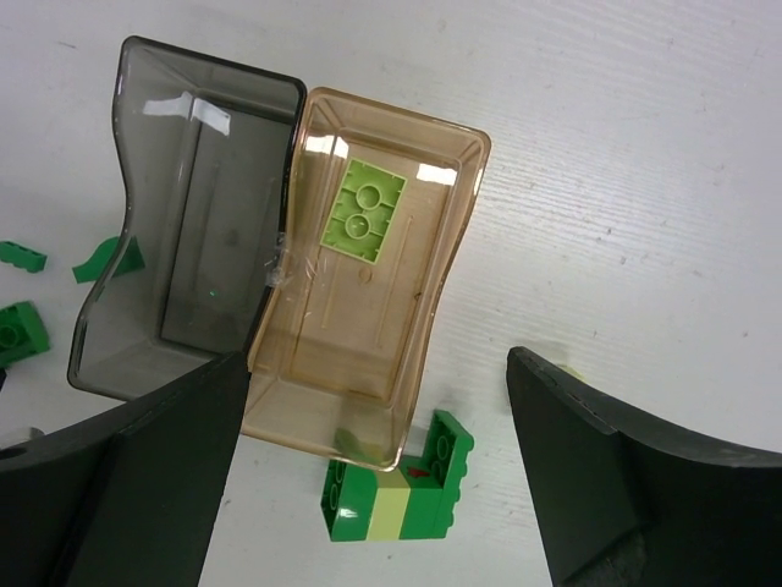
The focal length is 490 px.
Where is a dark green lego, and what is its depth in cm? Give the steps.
Pixel: (22, 330)
Opposite edges: (8, 308), (26, 357)
Apparent size = √((26 - 8)² + (357 - 308)²) = 52 px
Real size ≈ 3.0 cm
Distance = focal length · real size / apparent size = 490 · 3.0 / 52 = 28.3 cm
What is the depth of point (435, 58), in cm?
25.7
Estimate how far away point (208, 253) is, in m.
0.277
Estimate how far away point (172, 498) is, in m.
0.099
